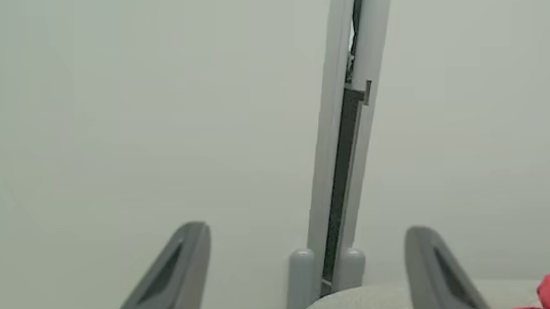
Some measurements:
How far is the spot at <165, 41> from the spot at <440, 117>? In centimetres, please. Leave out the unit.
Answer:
38.7
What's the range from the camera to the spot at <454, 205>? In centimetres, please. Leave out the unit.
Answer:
75.7
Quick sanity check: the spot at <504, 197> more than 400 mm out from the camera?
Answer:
yes
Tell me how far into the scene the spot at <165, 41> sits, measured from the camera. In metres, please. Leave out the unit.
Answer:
0.646
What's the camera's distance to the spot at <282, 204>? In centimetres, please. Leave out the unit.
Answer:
72.8
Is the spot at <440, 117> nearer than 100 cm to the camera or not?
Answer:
yes
